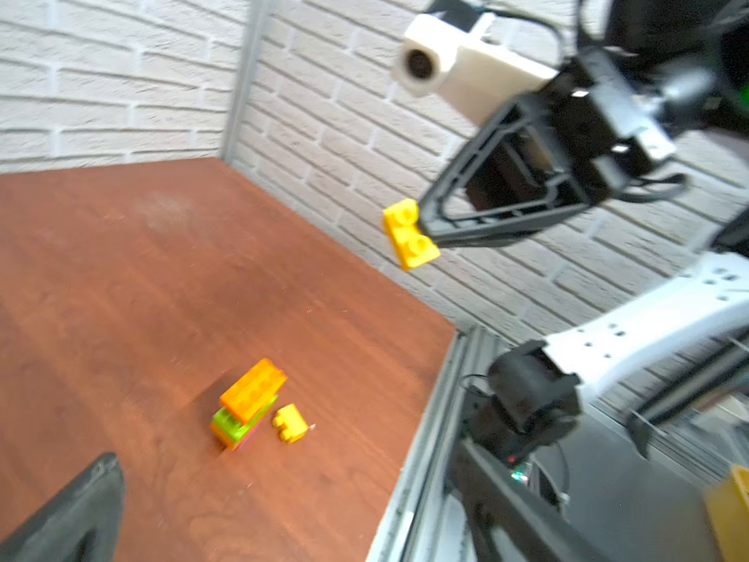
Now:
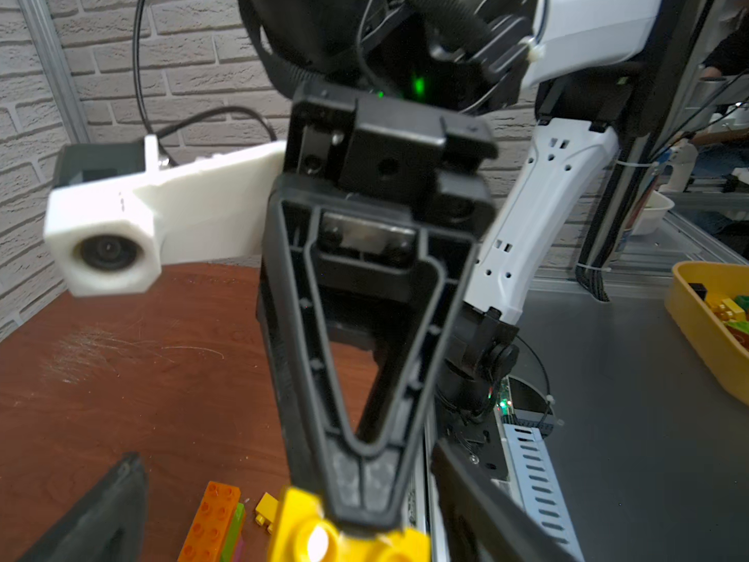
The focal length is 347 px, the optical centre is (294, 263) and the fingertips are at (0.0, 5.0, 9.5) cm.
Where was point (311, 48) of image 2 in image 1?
[637, 23]
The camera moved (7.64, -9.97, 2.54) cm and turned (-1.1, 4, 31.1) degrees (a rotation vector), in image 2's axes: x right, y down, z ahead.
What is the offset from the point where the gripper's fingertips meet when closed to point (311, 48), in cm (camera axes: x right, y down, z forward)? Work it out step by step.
Match in image 1: (637, 23)
Lens distortion: small
With the camera's turn undone = (637, 23) rotated by (1.1, -4, -31.1) degrees = (434, -108)
Disparity in y = -108 - 48 = -156 px
Pixels from centre = -108 - 263 = -371 px
Depth = (focal length · move down - pixels from centre · move ahead) / disparity = (347 · (-9.97) - (-371) · 2.54) / (-156) = (-3459.59 - (-942.34)) / (-156) = -2517.25 / (-156) = 16.1 cm
Right of the camera ≈ 0.8 cm
Down from the camera ≈ -9.3 cm
From the fingertips = (right, down, depth) - fingertips = (0.8, -9.3, 16.1) - (0.0, 5.0, 9.5) = (0.8, -14.3, 6.6) cm
Between the fingers? no
